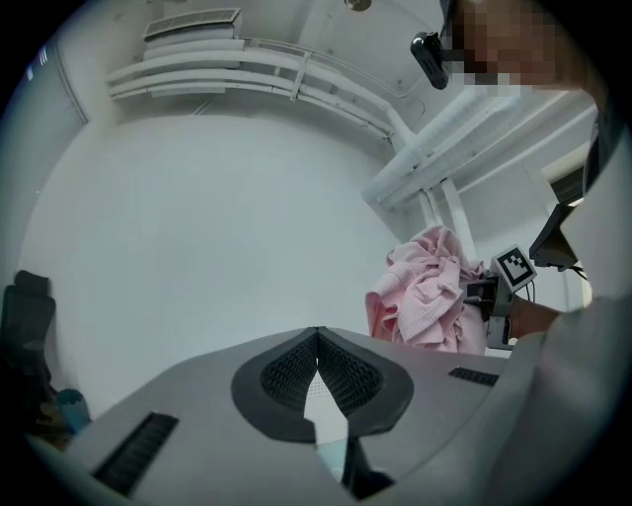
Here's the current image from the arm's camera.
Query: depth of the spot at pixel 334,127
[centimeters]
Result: Approx. 136.5 centimeters
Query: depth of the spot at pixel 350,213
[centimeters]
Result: Approx. 104.6 centimeters
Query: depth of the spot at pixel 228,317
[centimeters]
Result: Approx. 59.6 centimeters
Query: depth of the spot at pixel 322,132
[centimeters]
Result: Approx. 125.0 centimeters
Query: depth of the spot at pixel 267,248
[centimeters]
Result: Approx. 75.9 centimeters
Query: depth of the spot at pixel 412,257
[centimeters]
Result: Approx. 25.0 centimeters
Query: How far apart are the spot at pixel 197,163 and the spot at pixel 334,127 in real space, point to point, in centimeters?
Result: Approx. 141.3 centimeters
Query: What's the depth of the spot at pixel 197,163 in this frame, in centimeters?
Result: Approx. 74.2 centimeters
